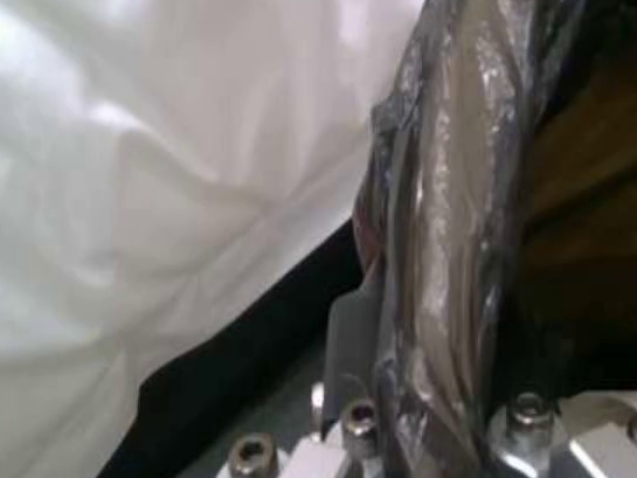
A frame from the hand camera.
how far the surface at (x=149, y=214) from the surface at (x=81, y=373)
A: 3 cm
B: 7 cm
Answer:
B
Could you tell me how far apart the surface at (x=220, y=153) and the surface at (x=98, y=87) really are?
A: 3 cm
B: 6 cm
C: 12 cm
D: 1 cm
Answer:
B
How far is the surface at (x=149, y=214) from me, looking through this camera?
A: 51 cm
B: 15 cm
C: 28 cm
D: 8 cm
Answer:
C
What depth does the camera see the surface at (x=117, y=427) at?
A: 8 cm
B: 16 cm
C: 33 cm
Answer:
C
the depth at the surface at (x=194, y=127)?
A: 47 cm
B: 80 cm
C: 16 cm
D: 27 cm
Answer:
D
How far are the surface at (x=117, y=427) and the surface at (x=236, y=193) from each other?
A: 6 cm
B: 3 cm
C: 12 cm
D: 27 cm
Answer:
C
